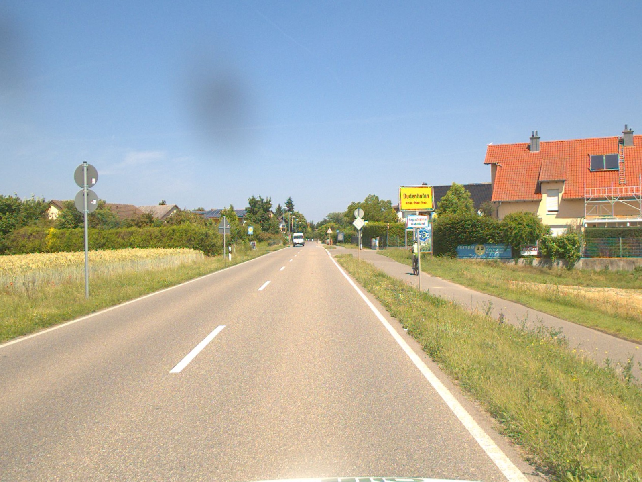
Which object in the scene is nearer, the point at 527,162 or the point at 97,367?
the point at 97,367

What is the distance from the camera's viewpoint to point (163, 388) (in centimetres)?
678

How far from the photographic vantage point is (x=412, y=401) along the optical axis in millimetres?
6279

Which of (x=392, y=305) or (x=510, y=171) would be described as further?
(x=510, y=171)

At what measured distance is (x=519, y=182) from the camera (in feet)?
183

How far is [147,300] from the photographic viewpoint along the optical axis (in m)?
17.7

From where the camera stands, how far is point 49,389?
6.87 meters

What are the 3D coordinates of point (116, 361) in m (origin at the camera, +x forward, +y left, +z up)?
(8.58, 2.68, -1.50)

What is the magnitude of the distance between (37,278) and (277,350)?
470 inches

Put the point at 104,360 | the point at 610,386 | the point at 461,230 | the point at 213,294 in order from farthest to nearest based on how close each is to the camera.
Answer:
1. the point at 461,230
2. the point at 213,294
3. the point at 104,360
4. the point at 610,386

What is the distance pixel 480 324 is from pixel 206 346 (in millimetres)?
4732

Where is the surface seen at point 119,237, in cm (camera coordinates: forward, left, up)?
(5961, 1839, 30)

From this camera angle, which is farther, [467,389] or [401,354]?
[401,354]

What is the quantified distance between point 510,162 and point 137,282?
4330cm

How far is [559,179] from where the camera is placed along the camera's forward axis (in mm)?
52997

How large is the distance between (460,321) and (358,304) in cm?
401

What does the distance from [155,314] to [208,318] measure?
5.90ft

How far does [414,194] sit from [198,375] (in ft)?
36.5

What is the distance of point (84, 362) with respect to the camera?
27.9 feet

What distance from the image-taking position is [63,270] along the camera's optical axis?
20330mm

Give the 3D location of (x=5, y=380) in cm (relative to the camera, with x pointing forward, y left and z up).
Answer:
(755, 363, -152)

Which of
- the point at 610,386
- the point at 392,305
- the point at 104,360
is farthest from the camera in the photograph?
the point at 392,305

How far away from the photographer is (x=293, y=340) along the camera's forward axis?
1000cm
